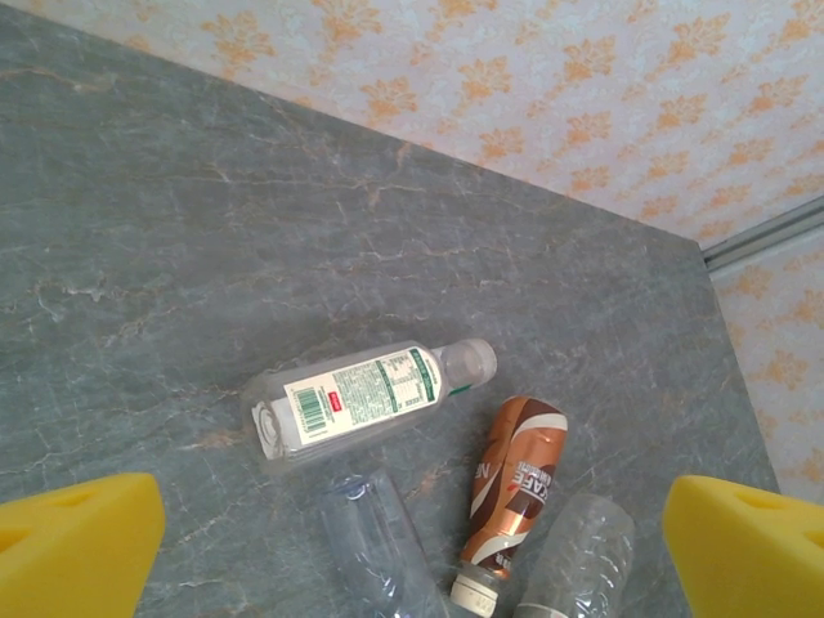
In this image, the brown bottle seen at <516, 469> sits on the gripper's right.
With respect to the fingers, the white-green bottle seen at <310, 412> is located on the left.
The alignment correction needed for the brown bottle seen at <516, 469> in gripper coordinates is 8.0 cm right and 20.6 cm down.
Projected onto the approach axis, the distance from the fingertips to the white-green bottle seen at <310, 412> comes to 17.5 cm.
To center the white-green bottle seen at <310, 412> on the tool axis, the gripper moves 6.0 cm left and 11.4 cm down.
